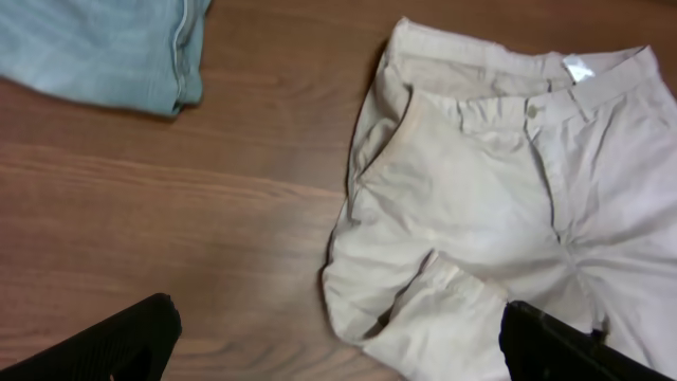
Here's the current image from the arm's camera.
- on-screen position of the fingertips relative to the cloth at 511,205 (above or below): below
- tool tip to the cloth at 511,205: 33.3 cm
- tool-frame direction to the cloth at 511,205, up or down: down
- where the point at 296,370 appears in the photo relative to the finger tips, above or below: below
